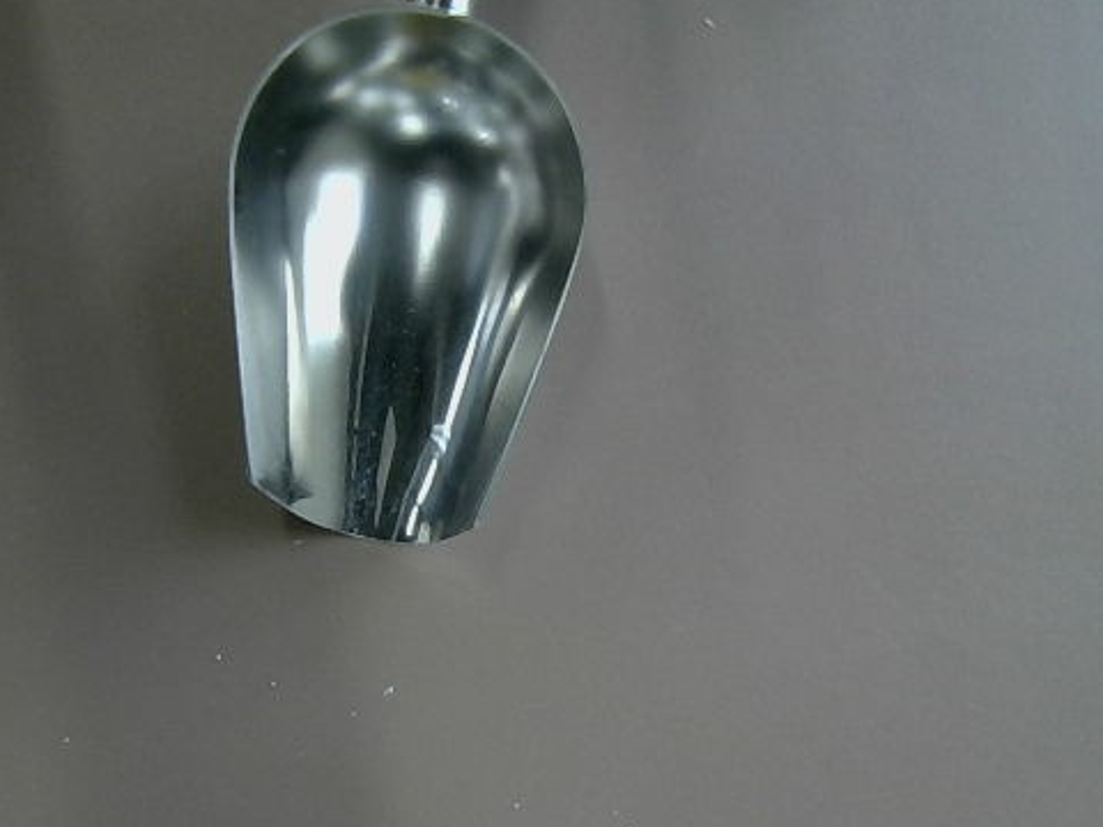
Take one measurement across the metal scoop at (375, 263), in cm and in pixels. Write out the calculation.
True span ≈ 9.3 cm
Edges: (233, 263), (573, 263)
Apparent span = 573 - 233 = 340 px
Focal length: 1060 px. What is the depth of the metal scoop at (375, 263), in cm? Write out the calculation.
Depth = focal length × true span / apparent span = 1060 × 9.3 / 340 = 29.0 cm
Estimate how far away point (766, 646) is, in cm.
33.2
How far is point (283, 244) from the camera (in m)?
0.29
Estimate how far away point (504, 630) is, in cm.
33.1
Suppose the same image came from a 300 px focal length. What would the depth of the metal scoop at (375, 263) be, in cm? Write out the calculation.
Depth = focal length × true span / apparent span = 300 × 9.3 / 340 = 8.2 cm
